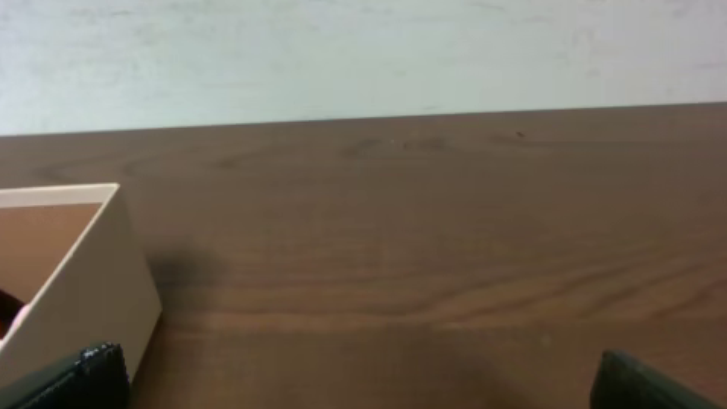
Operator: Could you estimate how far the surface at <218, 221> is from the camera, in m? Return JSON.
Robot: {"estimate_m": 0.433}
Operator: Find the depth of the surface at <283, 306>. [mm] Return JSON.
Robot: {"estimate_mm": 341}
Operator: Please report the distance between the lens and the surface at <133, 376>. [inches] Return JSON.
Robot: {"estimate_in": 11.4}
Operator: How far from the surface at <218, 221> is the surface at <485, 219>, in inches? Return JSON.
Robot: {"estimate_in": 9.1}
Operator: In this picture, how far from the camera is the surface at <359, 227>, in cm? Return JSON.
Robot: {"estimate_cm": 41.9}
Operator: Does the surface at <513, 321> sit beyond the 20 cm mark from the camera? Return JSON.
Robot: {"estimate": true}
